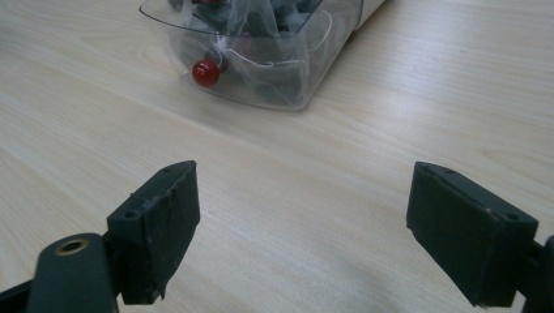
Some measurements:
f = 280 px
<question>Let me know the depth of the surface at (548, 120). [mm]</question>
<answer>182</answer>
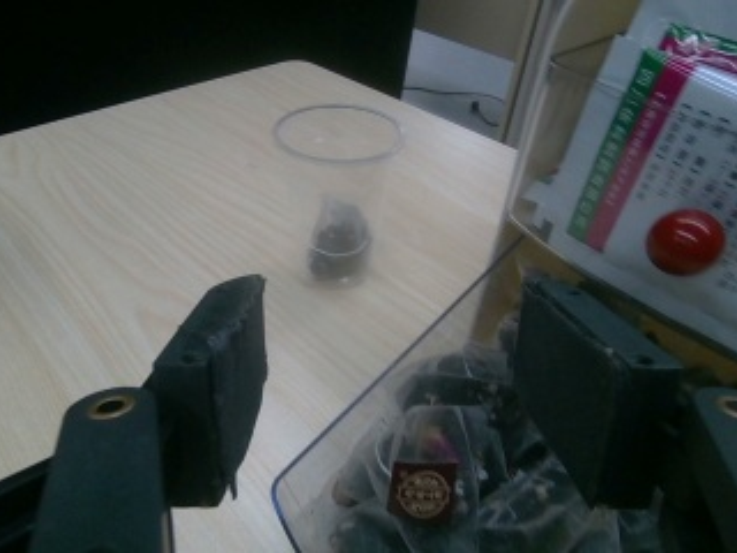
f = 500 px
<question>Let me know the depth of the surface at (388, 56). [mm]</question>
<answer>1285</answer>
